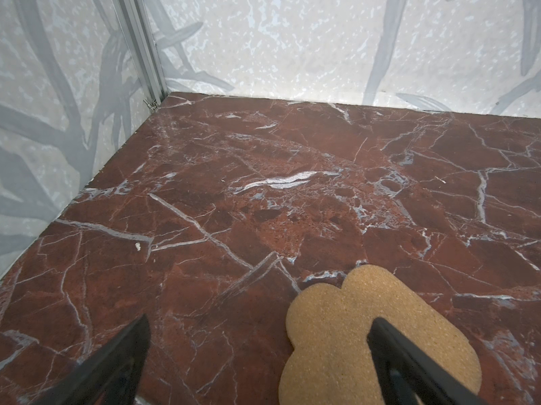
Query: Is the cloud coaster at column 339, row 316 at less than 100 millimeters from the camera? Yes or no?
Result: No.
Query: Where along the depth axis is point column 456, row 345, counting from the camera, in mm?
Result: 155 millimeters.
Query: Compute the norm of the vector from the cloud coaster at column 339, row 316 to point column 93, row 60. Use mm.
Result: 424 millimeters.
